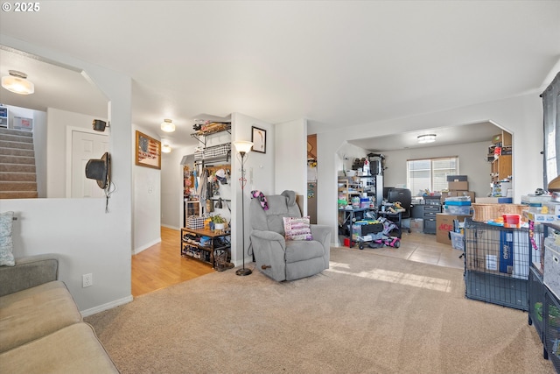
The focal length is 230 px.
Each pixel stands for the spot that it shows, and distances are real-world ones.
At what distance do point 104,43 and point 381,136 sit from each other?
4095mm

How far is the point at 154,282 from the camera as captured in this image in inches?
117

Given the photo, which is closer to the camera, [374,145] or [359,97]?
[359,97]

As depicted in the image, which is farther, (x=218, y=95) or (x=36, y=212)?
(x=218, y=95)

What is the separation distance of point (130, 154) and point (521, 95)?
4821 millimetres

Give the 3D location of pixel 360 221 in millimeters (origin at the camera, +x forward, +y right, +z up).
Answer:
(4832, 1696, -715)

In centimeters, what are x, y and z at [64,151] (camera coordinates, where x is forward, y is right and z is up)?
(346, -323, 52)

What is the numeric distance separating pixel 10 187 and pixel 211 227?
3.08m

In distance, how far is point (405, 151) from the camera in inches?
269

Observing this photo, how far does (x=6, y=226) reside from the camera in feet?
5.63

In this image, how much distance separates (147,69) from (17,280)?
204 centimetres

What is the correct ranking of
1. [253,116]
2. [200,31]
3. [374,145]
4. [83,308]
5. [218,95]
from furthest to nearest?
[374,145] > [253,116] > [218,95] > [83,308] > [200,31]

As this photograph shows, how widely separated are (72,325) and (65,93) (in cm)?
303

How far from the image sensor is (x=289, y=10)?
1.55 meters

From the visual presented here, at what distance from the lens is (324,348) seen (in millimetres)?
1719

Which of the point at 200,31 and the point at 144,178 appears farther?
the point at 144,178

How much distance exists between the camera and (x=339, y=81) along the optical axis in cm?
264

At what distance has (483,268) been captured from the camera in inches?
98.3

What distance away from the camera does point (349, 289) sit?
271 centimetres

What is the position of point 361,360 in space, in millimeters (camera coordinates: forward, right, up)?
(1593, 565, -1197)

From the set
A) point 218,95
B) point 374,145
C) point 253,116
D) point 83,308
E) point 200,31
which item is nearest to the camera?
point 200,31

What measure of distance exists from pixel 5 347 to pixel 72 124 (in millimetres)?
3601

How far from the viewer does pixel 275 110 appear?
3.59m
